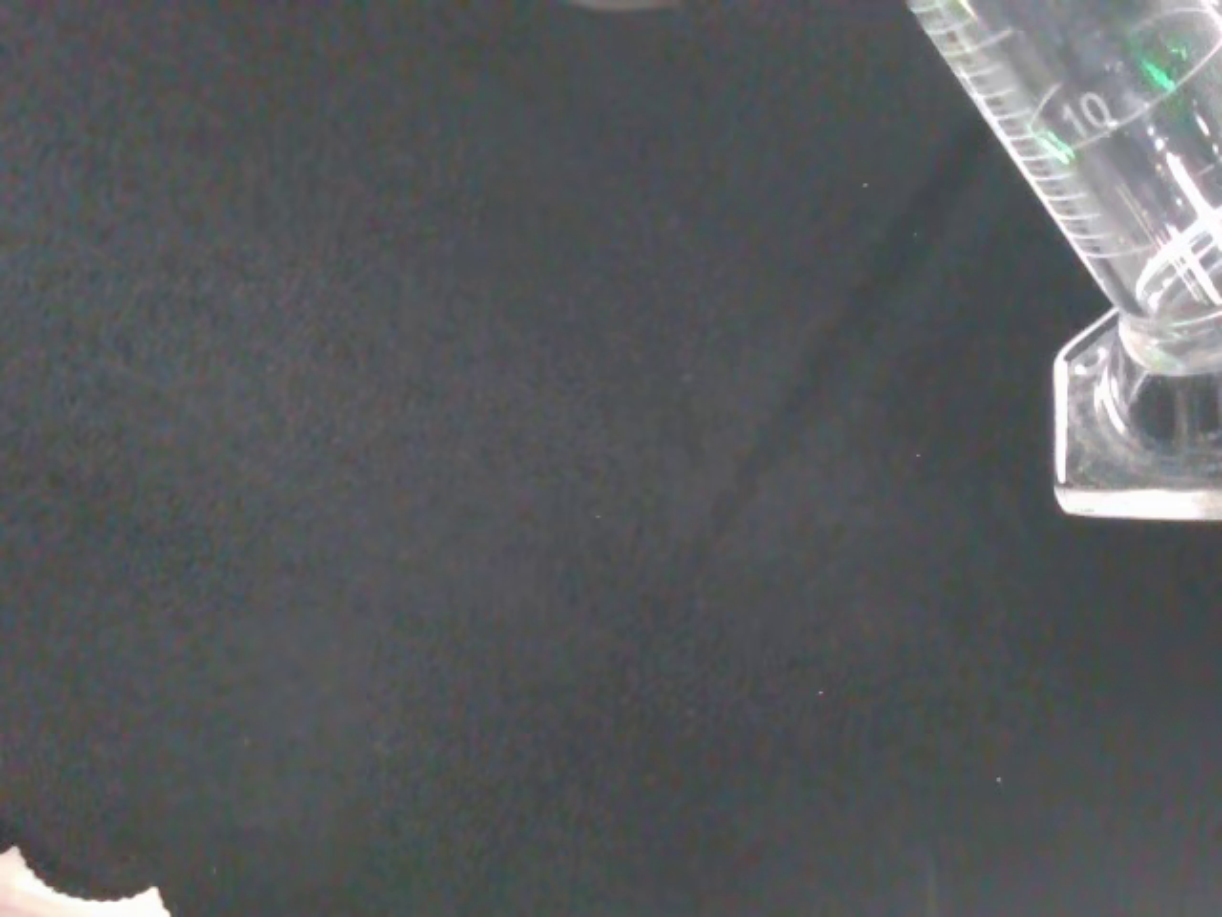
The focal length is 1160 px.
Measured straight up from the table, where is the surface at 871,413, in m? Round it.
0.00 m
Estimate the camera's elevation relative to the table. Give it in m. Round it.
0.28 m
